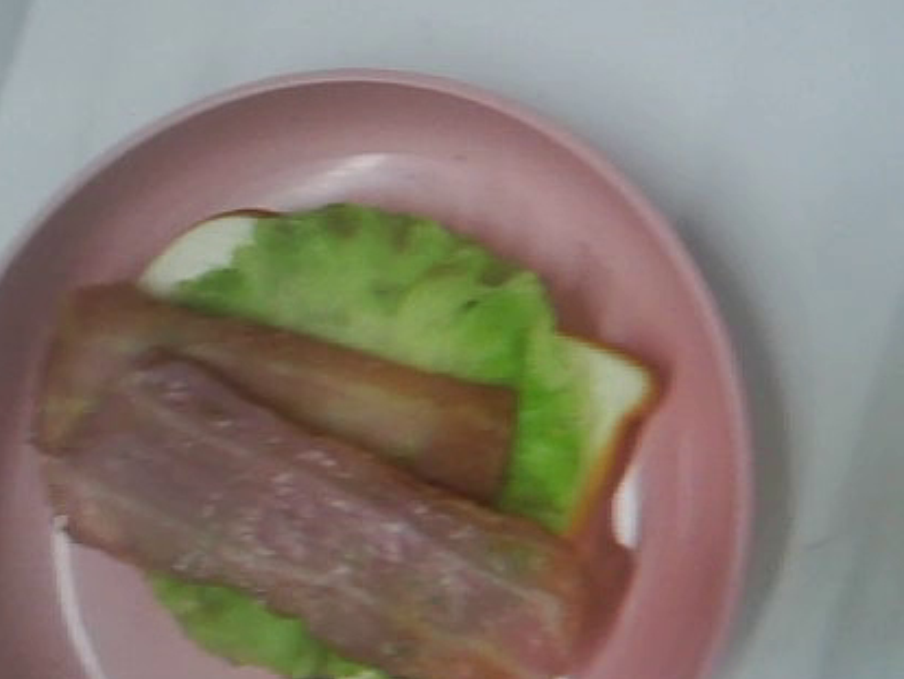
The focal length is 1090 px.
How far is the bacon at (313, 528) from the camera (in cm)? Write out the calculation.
Physical size ~ 13.4 cm
Edge pixels: (71, 424), (575, 640)
Apparent size = sqrt((575 - 71)**2 + (640 - 424)**2) = 548 px
Depth = focal length * physical size / apparent size = 1090 * 13.4 / 548 = 26.7 cm
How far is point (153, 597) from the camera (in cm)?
29.0
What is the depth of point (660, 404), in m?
0.272
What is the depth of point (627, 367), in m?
0.260
